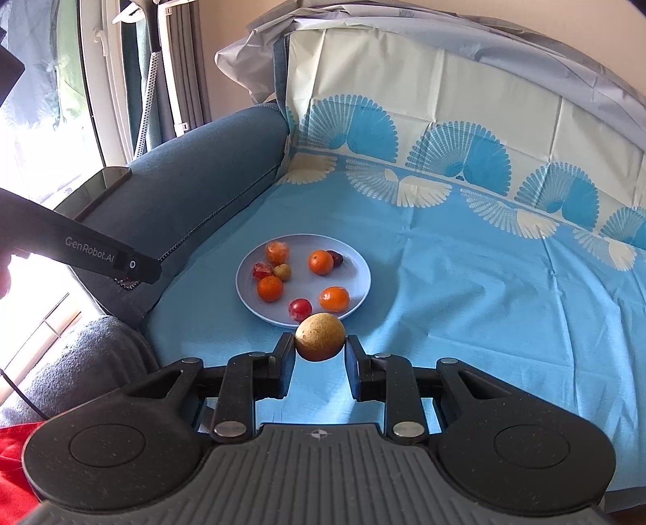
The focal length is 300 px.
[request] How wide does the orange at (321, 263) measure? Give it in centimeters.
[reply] 3.9 cm
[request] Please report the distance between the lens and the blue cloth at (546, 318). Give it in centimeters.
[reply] 39.5 cm
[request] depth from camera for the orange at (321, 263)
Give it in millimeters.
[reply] 460 mm
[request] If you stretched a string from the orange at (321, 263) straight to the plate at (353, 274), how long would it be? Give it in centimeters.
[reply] 5.1 cm
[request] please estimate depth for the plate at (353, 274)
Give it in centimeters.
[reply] 46.3 cm
